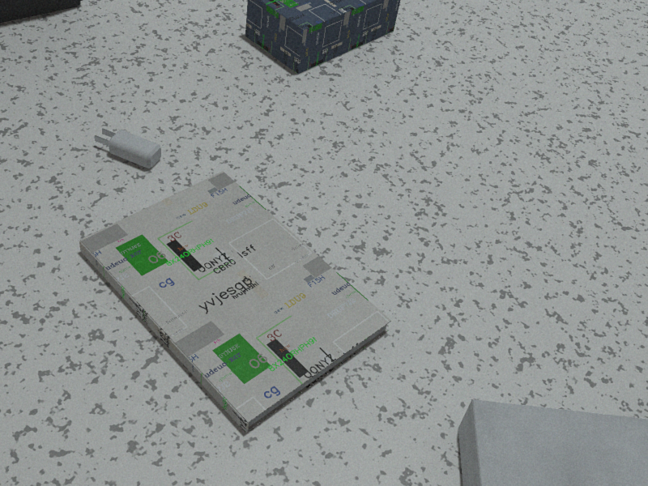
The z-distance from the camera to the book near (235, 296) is 66.5 cm.
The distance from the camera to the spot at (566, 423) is 58.6 cm.
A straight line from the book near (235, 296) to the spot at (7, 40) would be 45.1 cm long.
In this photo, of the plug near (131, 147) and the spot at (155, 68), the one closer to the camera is the plug near (131, 147).
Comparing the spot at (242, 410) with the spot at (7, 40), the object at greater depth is the spot at (7, 40).
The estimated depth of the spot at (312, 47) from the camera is 90.6 cm.
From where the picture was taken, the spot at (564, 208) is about 81.7 cm away.
